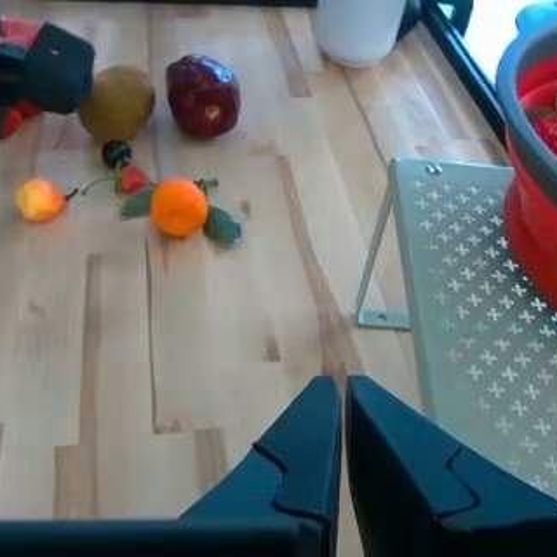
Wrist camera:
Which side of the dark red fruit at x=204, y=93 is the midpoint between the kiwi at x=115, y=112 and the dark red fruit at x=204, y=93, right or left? Left.
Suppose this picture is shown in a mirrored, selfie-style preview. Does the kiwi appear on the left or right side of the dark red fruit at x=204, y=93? Right.
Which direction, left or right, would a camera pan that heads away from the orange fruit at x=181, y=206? Right.
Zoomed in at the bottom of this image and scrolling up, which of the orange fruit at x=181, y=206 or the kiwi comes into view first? The orange fruit.
